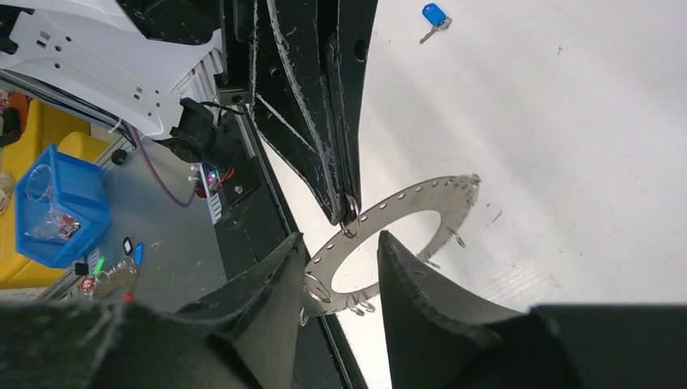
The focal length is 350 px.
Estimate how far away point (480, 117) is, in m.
0.43
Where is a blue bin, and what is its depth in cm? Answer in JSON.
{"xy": [74, 177], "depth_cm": 78.8}
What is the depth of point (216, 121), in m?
0.69
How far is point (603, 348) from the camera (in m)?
0.03
